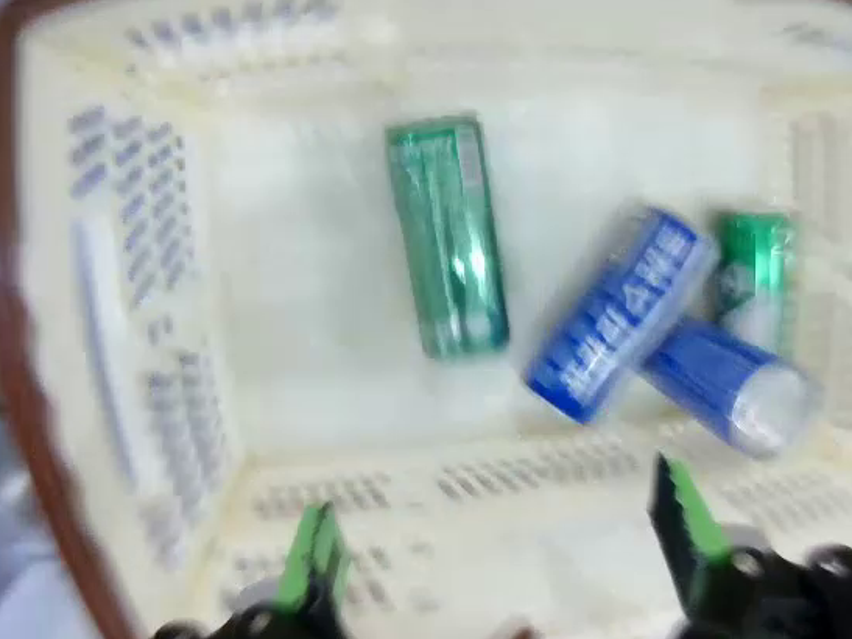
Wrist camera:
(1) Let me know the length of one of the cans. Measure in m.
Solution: 0.13 m
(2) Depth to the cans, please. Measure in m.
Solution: 0.31 m
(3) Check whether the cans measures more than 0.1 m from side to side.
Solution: no
